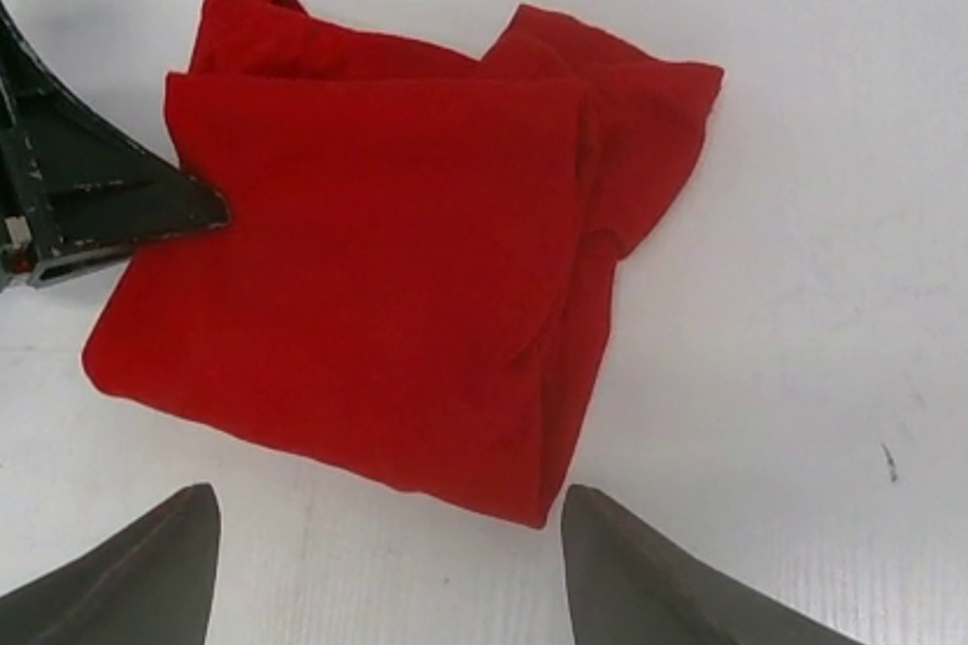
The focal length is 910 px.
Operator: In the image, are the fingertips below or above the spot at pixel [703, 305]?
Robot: below
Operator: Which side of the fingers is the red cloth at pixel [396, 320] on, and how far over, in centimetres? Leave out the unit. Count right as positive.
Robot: 0.2
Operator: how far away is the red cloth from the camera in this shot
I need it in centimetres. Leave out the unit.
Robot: 34.9
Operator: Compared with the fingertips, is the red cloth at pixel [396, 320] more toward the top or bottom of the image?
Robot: top
